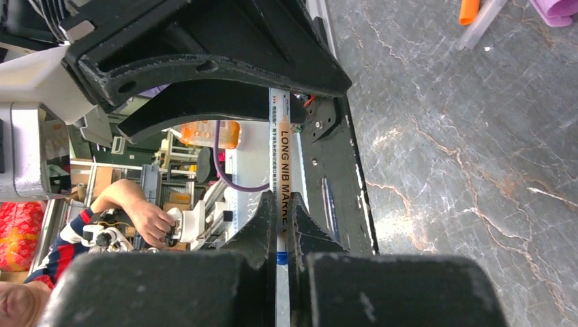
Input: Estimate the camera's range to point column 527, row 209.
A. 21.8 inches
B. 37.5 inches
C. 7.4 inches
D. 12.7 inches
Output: C
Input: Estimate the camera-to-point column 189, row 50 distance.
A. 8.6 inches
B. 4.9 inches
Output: B
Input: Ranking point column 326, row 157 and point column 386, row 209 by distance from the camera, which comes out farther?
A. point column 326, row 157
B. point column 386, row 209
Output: A
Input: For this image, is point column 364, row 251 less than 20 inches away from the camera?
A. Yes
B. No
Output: A
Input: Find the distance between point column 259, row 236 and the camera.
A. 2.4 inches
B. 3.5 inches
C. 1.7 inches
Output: B
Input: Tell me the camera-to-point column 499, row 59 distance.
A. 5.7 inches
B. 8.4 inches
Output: B
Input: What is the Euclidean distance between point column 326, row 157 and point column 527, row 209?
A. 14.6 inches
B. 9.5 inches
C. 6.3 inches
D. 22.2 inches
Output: B
